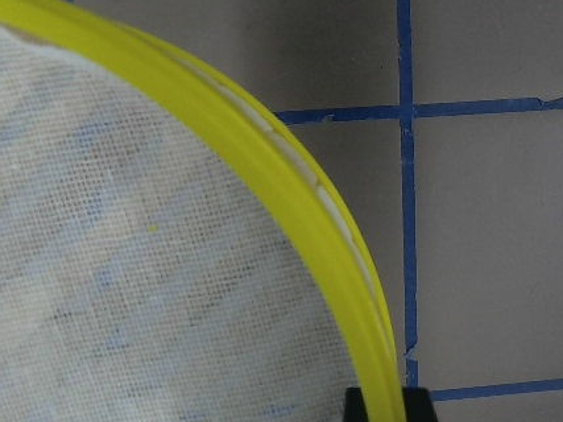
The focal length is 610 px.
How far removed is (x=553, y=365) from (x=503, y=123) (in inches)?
8.36

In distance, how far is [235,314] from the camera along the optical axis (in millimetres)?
158

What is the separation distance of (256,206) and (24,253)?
6.2cm

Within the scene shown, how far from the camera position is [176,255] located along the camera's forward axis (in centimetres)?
15.7

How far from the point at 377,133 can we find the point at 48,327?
334mm

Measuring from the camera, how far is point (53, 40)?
114mm

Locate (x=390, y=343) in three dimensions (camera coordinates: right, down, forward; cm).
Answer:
(2.5, 3.1, 14.1)

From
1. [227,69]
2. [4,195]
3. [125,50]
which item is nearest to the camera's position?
[125,50]

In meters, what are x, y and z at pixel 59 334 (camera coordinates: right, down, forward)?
(-0.058, 0.032, 0.167)

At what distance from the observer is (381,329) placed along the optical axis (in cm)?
12.5

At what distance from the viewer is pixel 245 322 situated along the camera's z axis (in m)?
0.157

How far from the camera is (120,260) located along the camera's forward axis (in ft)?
0.523

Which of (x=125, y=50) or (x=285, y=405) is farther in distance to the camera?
(x=285, y=405)

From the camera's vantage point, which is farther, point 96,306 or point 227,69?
point 227,69

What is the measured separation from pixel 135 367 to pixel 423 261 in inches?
13.81

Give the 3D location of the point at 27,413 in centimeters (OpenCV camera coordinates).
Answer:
(-6.8, 5.4, 17.2)

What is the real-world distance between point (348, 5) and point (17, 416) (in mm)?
357

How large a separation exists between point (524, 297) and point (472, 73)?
0.615ft

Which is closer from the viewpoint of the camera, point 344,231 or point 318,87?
point 344,231

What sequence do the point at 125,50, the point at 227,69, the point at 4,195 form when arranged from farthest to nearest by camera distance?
the point at 227,69 > the point at 4,195 > the point at 125,50

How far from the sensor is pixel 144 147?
14.9 cm

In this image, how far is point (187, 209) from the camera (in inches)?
6.00

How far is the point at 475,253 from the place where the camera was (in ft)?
1.576
